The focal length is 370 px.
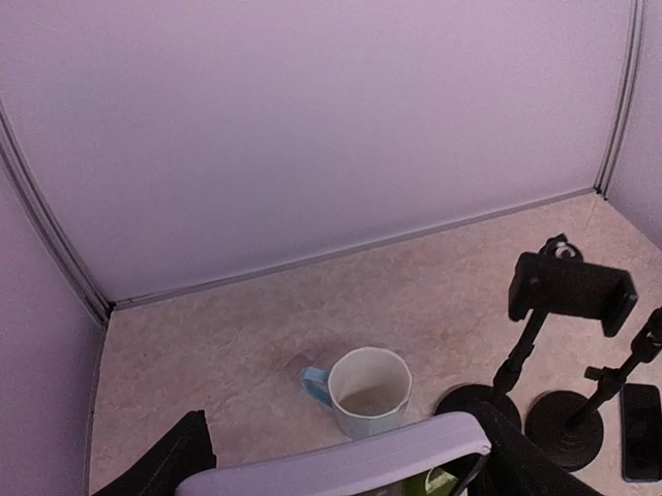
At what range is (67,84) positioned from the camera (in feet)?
1.264

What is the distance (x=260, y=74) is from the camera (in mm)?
464

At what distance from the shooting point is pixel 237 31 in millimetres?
419

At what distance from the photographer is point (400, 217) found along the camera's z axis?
0.681m

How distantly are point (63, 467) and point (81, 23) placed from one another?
617mm

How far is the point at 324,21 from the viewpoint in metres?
0.438

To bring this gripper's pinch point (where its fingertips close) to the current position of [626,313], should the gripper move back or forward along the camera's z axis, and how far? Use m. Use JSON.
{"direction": "forward", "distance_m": 0.066}

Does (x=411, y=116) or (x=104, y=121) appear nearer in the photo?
(x=104, y=121)

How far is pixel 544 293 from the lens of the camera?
0.603 ft

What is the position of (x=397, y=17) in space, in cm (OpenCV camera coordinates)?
(9.5, -33.7, 45.3)

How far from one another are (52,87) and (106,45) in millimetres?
103

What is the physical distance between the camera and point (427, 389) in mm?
448

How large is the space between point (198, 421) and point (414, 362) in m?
0.439

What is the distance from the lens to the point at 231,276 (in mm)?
663

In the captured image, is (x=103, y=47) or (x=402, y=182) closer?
(x=103, y=47)

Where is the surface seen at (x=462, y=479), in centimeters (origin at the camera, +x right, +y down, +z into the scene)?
(3.1, 5.5, 7.1)

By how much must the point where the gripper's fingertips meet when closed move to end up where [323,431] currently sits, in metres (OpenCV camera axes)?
(-0.012, 0.178, 0.324)

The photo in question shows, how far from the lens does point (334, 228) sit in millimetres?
660

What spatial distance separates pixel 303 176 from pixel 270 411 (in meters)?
0.359

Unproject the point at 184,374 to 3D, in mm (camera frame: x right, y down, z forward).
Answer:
(-222, 190, 498)

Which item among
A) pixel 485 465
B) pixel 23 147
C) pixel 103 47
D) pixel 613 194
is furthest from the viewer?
pixel 613 194

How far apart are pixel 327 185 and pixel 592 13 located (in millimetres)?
647

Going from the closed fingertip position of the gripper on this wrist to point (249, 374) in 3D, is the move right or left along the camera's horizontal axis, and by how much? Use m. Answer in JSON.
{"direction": "left", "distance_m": 0.119}

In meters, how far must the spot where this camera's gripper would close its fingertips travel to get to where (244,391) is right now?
0.424

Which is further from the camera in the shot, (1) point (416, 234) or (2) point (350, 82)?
(1) point (416, 234)

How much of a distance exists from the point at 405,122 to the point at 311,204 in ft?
0.684

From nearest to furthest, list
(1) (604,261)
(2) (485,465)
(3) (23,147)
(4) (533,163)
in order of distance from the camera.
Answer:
(2) (485,465) < (3) (23,147) < (1) (604,261) < (4) (533,163)
